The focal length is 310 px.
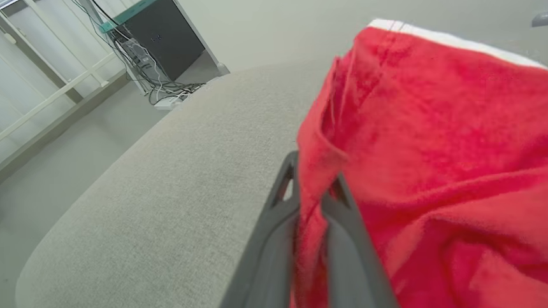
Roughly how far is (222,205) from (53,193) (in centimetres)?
217.3

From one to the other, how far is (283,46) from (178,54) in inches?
63.41

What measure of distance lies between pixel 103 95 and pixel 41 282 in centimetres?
279.7

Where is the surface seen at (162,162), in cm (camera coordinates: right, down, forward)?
(-14.8, 1.1, 43.8)

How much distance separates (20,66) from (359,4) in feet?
9.183

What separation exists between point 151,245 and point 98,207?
16.2 cm

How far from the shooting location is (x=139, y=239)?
13.08 inches

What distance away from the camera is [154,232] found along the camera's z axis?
0.326 m

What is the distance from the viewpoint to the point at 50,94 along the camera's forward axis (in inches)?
104.34

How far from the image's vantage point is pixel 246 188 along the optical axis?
0.296 m

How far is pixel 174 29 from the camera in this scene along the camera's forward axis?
227.1 centimetres

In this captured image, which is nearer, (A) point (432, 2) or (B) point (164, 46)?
(A) point (432, 2)

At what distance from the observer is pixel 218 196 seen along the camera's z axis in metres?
0.312

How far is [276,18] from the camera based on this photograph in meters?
0.853

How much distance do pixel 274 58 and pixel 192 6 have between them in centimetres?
32.6

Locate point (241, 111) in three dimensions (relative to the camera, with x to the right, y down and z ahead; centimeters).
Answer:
(-4.4, -6.0, 43.8)

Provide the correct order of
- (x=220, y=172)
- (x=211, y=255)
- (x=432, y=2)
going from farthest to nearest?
(x=432, y=2) > (x=220, y=172) > (x=211, y=255)

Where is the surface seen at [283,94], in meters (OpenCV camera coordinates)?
(0.013, -0.080, 0.418)

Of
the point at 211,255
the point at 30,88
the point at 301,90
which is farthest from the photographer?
the point at 30,88

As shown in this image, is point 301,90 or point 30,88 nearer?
point 301,90

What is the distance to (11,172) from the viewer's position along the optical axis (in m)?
2.672

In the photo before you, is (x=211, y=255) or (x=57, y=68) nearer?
(x=211, y=255)

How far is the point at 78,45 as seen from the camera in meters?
2.622
